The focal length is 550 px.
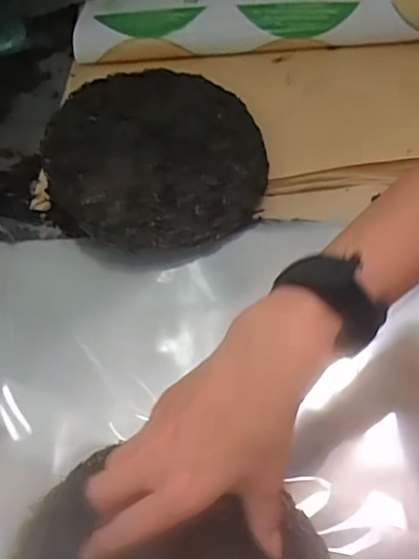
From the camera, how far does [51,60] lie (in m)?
0.702

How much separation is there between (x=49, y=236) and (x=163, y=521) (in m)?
0.358

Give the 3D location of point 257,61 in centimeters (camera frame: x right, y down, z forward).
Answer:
(5.4, -23.0, 64.8)

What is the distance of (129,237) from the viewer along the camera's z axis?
1.661ft

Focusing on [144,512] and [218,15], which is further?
[218,15]

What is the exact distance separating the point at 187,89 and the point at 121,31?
127 mm

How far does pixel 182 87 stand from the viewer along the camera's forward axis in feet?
1.956

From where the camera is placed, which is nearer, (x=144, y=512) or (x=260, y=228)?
(x=144, y=512)

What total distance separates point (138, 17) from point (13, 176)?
0.728 feet

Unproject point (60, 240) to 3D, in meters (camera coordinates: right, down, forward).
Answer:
(-0.143, -0.034, 0.558)

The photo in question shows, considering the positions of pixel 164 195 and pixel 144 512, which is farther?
pixel 164 195

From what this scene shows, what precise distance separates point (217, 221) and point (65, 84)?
28.6 centimetres

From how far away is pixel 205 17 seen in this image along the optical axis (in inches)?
25.51

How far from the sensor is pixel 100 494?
29.2 cm

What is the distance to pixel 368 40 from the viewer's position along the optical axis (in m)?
0.645

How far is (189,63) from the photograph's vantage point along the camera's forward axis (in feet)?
2.166

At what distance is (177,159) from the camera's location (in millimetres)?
556

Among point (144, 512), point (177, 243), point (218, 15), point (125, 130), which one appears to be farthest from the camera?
point (218, 15)

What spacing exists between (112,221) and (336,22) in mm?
331

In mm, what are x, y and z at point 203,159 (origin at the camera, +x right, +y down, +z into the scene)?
(-5, -111, 561)

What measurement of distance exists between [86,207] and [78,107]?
4.30 inches

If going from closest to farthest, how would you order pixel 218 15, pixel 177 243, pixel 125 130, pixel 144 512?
pixel 144 512 → pixel 177 243 → pixel 125 130 → pixel 218 15

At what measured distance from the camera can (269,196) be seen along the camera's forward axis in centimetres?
56.1
